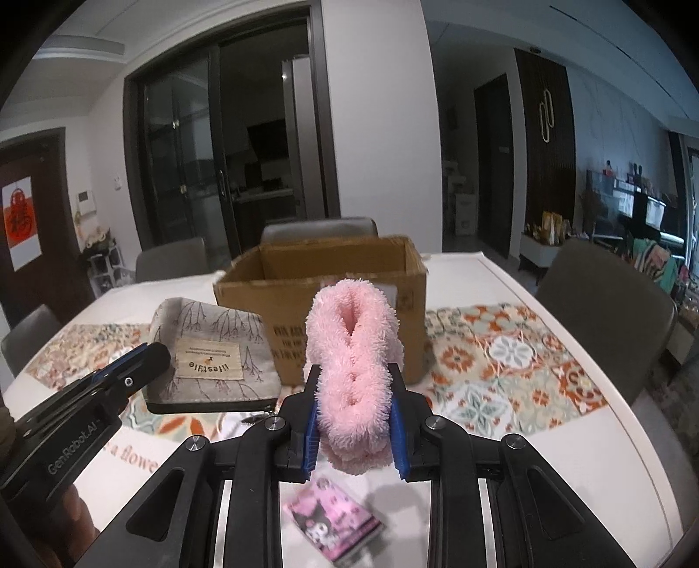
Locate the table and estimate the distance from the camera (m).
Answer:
(568, 420), 0.222 m

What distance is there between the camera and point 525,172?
1.921 meters

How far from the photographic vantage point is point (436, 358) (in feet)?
1.184

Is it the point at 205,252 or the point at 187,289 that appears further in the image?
the point at 205,252

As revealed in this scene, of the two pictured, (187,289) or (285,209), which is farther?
(285,209)

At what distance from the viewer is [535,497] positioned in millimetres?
45

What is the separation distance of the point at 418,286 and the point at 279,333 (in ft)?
0.515

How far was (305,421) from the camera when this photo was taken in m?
0.078

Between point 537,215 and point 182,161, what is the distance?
3.010 m

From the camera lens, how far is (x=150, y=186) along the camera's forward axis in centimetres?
144.6

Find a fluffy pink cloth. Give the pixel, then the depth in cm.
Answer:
(352, 363), 10.2 cm

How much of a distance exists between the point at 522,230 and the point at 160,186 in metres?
3.145

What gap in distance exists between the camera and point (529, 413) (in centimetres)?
24.8

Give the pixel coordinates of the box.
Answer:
(323, 279)

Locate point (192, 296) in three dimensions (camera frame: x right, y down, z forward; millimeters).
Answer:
(-432, -13, 632)

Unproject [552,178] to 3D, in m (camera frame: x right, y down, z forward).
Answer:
(1.907, -1.169, 1.856)

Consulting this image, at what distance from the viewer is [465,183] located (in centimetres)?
321.7

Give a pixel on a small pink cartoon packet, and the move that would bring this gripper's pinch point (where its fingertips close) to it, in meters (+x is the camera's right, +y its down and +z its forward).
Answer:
(334, 524), offset (-0.015, 0.136, 0.025)

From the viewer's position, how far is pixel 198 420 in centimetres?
28.1

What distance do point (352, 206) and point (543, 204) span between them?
76.71 inches

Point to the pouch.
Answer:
[210, 354]

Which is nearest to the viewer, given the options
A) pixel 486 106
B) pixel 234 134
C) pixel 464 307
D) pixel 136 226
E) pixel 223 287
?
pixel 223 287
